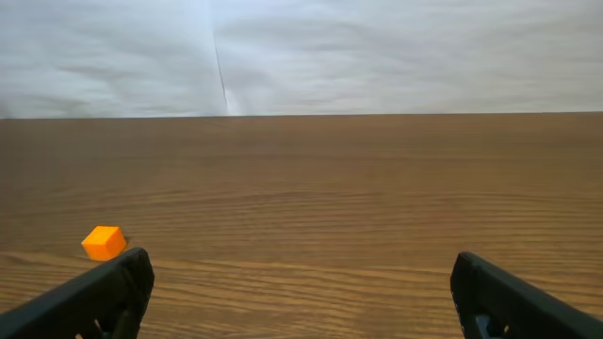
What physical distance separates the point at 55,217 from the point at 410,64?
60.4cm

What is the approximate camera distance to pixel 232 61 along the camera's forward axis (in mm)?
591

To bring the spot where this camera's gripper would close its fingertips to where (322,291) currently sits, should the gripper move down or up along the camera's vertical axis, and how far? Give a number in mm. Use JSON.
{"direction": "down", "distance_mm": 80}

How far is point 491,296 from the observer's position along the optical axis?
0.079 metres

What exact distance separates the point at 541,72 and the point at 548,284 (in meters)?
0.439

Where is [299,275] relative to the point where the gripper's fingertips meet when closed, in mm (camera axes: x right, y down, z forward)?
(-1, 71, 205)

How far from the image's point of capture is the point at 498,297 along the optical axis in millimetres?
76

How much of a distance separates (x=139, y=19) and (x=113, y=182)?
12.40 inches

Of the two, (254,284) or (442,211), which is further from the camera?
(442,211)

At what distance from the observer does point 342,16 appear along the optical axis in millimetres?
528

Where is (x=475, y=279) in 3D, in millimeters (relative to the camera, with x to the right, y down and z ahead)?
(49, 30, 86)

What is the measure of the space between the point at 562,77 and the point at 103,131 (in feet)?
2.887

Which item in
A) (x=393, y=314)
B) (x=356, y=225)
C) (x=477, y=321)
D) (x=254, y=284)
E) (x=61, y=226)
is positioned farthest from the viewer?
(x=61, y=226)

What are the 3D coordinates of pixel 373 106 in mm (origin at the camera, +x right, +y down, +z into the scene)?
(146, -131, 613)

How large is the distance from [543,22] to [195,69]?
0.618 metres

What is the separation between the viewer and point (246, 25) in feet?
1.813

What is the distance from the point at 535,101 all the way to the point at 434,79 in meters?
0.196

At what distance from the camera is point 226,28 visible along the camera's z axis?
0.558 m

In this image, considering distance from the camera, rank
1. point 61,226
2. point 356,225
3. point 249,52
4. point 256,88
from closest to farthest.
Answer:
point 356,225
point 61,226
point 249,52
point 256,88

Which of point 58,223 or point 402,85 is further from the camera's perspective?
point 402,85

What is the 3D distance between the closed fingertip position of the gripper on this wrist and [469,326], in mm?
52

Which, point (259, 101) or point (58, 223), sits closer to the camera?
point (58, 223)

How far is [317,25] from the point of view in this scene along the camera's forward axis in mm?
540

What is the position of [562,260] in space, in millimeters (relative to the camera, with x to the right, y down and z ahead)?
(259, 87, 302)

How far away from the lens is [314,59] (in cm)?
57.3

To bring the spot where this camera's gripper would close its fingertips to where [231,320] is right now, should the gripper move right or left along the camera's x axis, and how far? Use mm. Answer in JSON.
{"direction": "left", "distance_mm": 60}

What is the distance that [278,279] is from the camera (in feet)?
0.988
